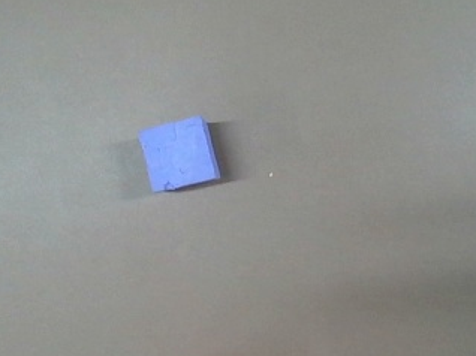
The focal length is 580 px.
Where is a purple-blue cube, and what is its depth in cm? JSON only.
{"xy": [178, 148], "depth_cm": 54.3}
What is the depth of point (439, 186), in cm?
59.5
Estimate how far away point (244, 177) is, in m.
0.598
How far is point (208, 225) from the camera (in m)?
0.606
